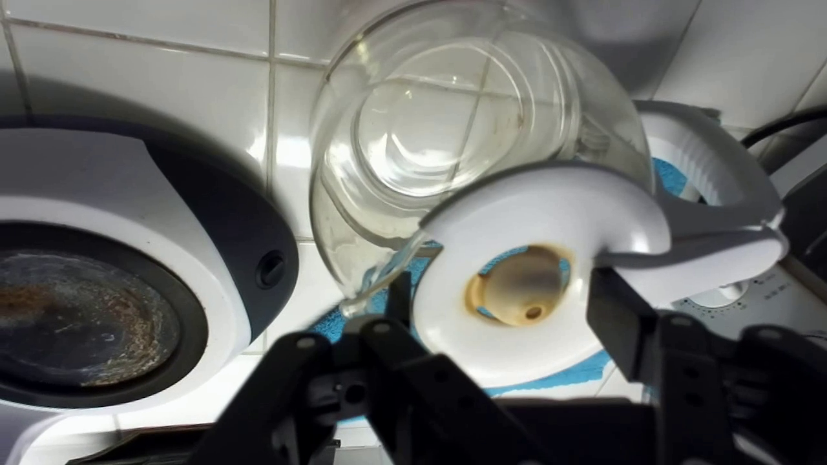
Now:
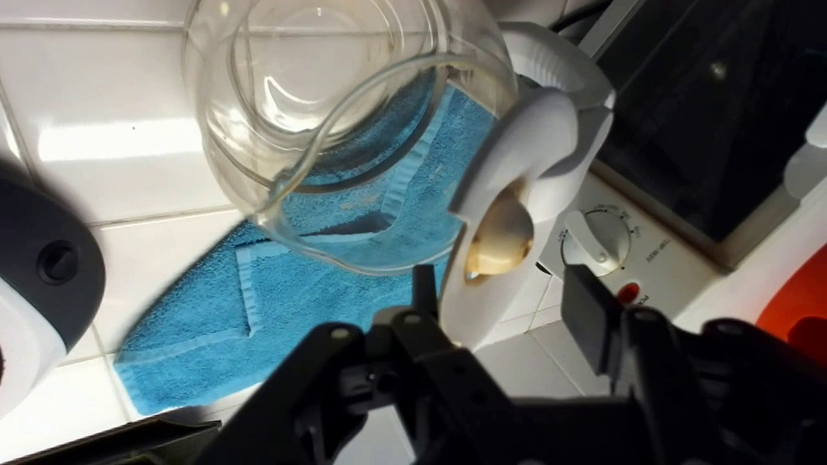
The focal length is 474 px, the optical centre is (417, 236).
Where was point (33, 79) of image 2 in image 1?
[298, 109]
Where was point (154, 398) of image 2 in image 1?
hidden
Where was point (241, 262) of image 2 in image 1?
hidden
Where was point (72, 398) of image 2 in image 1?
[225, 384]
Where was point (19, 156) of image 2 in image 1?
[264, 170]
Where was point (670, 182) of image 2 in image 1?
out of view
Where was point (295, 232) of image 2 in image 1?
hidden
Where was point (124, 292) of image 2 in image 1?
[299, 302]
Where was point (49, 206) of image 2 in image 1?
[275, 217]
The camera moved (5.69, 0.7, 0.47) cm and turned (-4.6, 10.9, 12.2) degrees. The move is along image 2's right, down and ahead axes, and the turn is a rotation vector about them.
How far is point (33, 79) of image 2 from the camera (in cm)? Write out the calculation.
Match in image 1: (298, 109)
Lens distortion: small
Without the rotation = (298, 109) rotated by (4.6, -10.9, -12.2) degrees = (160, 97)
Shift in x = 160 - 33 = 127 px
Pixels from centre = 160 - 417 = -257 px
Depth = (focal length * move right - pixels from centre * move ahead) / shift = (474 * 5.69 - (-257) * 0.47) / 127 = (2697.06 - (-120.79)) / 127 = 2817.85 / 127 = 22.2 cm
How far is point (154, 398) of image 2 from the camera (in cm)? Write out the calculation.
Match in image 1: hidden, so can't triangulate
Estimated depth: about 36.7 cm
